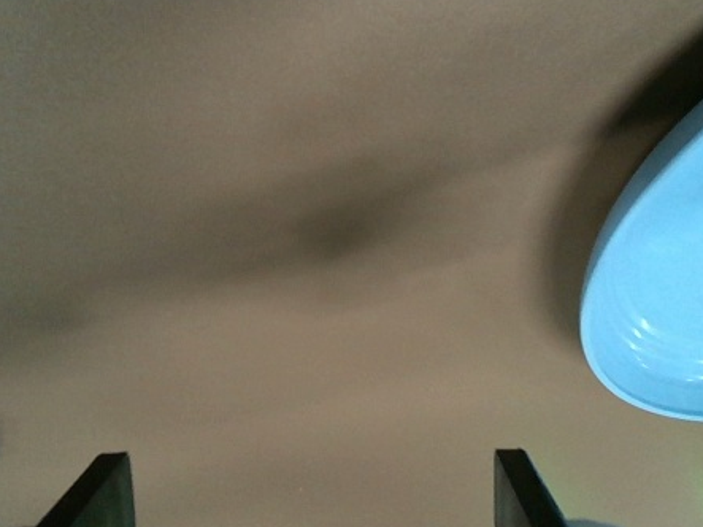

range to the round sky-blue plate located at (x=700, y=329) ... 9.4 inches.
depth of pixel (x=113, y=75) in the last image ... 6.0 inches.
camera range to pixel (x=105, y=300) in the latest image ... 8.4 inches.
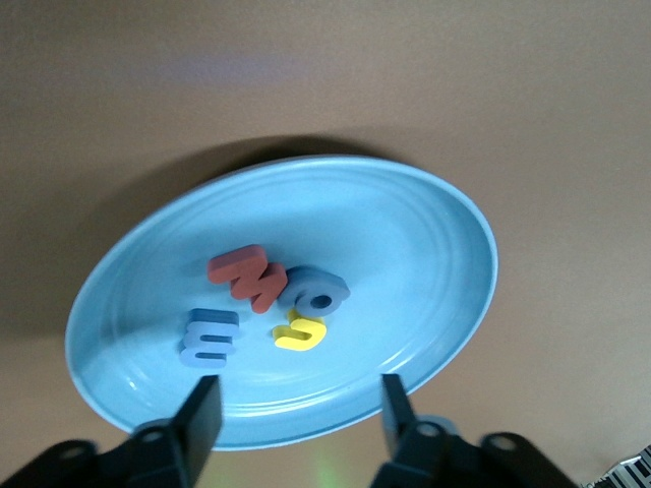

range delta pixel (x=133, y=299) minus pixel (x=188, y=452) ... 1.9 inches.
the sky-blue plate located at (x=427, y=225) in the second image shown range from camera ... 7.3 inches.
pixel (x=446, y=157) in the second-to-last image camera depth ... 7.0 inches.
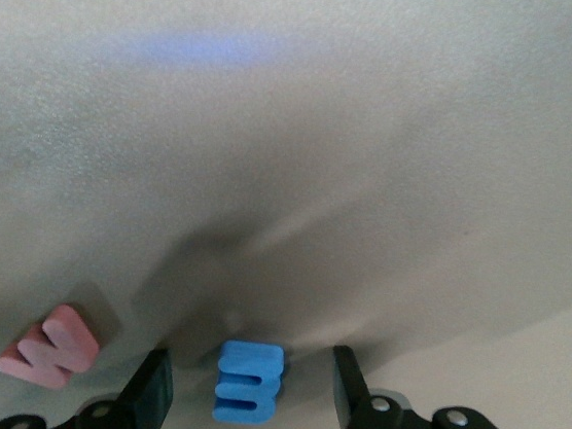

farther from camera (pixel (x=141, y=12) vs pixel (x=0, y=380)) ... Pixel (x=0, y=380).
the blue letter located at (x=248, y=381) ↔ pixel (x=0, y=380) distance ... 3.9 inches.
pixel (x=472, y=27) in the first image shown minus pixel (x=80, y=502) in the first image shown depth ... 0.9 inches.
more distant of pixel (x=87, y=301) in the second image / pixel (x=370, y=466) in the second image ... Pixel (x=370, y=466) in the second image.
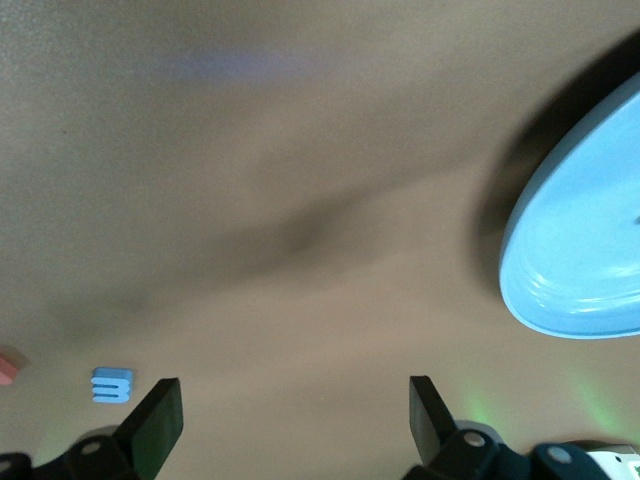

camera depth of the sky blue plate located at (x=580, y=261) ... 8.8 inches.
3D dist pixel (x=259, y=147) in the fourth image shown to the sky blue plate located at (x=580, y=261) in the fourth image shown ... 7.6 inches.
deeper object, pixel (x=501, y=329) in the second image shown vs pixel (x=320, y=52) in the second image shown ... Pixel (x=501, y=329) in the second image shown.
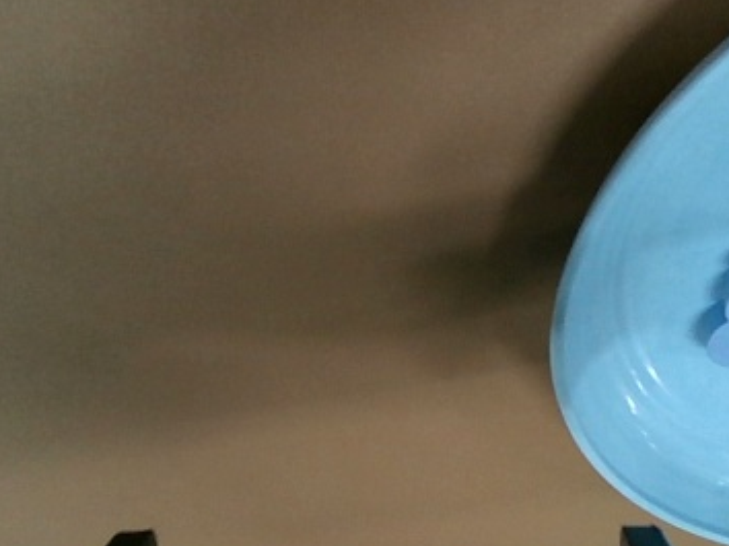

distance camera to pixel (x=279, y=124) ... 6.8 inches.
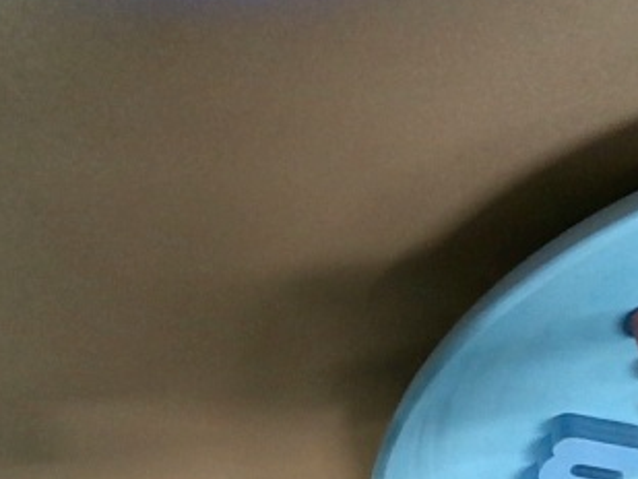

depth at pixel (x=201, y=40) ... 5.6 inches.
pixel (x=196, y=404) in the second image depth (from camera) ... 5.1 inches.
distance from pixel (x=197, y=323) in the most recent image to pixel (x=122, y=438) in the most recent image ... 1.9 inches.
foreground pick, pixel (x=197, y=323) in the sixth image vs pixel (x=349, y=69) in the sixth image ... Pixel (x=349, y=69) in the sixth image.
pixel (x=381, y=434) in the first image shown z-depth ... 11.6 inches.
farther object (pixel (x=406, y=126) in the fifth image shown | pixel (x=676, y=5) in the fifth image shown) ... Pixel (x=406, y=126) in the fifth image shown.
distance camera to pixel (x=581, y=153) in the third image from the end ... 6.7 inches.
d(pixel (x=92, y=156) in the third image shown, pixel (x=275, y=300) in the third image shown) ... 3.0 inches.
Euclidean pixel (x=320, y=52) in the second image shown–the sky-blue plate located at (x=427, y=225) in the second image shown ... 3.6 inches.
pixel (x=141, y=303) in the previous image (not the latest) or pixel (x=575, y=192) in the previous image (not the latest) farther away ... Pixel (x=141, y=303) in the previous image (not the latest).
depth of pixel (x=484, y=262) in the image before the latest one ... 7.6 inches.
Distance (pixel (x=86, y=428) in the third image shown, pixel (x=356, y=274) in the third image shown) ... 3.6 inches.
